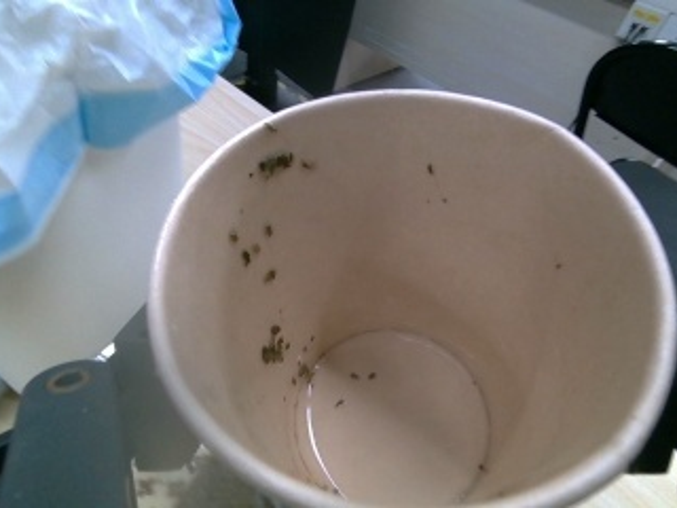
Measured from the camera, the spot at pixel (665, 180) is 103 centimeters away.
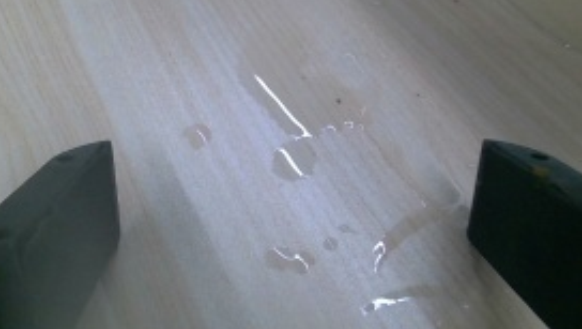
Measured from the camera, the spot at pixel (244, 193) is 11 centimeters away.
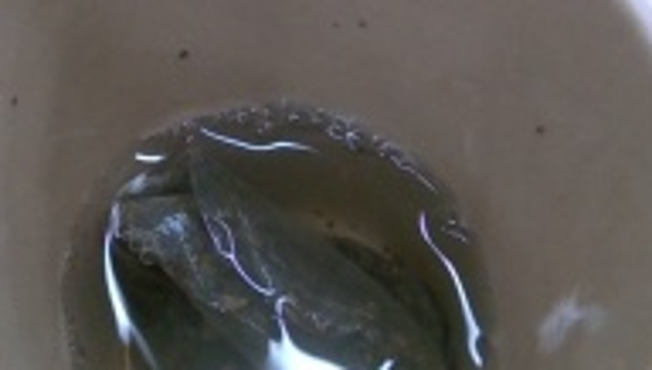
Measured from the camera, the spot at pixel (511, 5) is 9 centimeters away.
